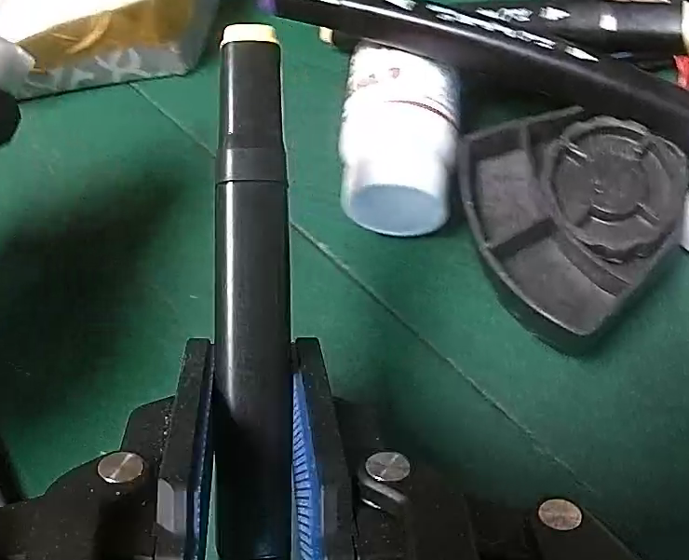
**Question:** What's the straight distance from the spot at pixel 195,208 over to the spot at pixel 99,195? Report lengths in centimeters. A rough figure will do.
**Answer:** 5

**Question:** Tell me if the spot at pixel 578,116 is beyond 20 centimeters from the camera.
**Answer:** no

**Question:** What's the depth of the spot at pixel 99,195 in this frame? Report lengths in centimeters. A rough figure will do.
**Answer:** 21

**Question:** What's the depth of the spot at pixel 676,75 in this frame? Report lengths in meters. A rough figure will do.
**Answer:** 0.17

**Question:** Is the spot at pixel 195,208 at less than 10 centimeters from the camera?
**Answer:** no

